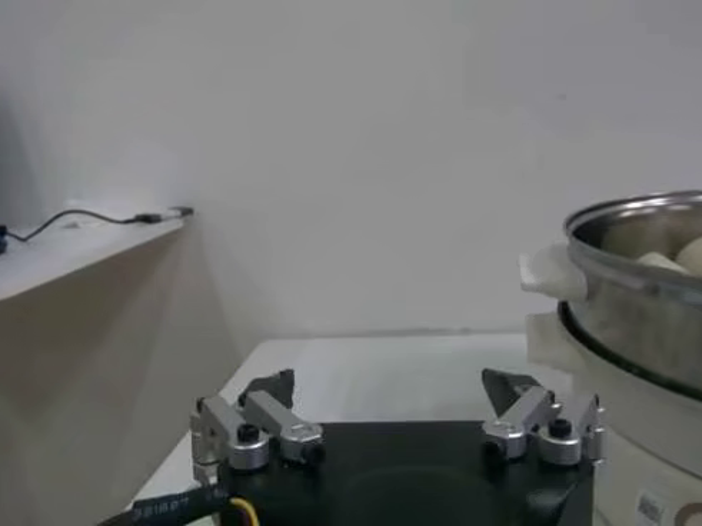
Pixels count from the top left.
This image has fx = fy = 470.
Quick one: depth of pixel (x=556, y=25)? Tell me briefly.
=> Estimated at 57.0 cm.
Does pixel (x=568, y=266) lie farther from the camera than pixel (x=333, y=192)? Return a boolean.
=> false
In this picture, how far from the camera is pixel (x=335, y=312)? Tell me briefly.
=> 72.8 cm or so.
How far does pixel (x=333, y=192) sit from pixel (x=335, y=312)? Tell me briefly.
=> Roughly 18.4 cm.
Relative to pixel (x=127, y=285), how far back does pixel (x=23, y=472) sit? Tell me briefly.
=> About 14.6 cm.
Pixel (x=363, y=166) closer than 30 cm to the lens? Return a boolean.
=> false
